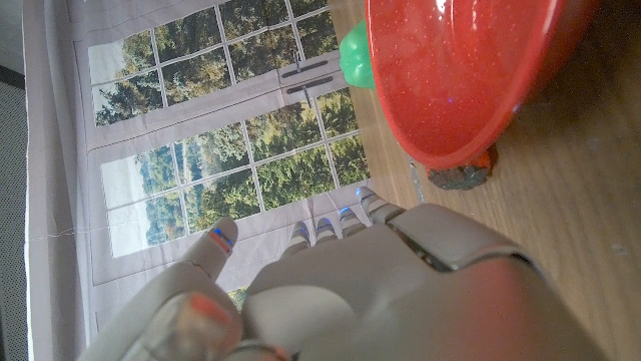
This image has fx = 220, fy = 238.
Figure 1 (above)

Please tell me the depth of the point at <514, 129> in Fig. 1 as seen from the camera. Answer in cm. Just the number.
13.6
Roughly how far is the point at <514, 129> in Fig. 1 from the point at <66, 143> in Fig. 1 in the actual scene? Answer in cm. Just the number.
92.3
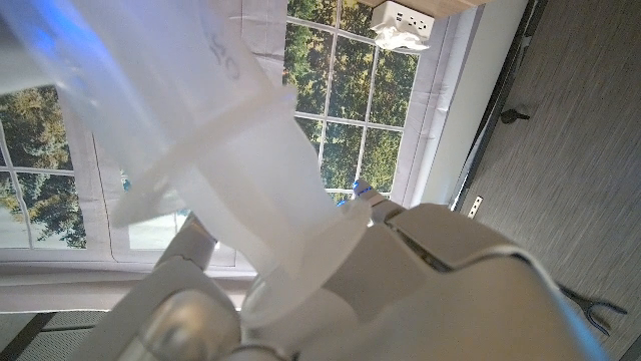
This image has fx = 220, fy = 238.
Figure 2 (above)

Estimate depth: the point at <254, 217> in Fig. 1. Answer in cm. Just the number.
55.9
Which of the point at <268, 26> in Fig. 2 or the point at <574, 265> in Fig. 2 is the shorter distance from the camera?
point at <268, 26> in Fig. 2
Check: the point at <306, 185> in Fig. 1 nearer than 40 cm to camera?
no
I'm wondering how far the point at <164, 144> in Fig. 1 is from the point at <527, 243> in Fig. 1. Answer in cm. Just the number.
71.4
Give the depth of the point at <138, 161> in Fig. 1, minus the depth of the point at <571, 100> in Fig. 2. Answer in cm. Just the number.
-57.7
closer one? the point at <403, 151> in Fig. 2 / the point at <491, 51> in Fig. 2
point at <403, 151> in Fig. 2
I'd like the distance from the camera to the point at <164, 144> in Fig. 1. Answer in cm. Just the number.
59.5
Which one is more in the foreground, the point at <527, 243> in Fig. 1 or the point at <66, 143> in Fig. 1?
point at <527, 243> in Fig. 1
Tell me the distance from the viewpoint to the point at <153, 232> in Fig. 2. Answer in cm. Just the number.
62.2
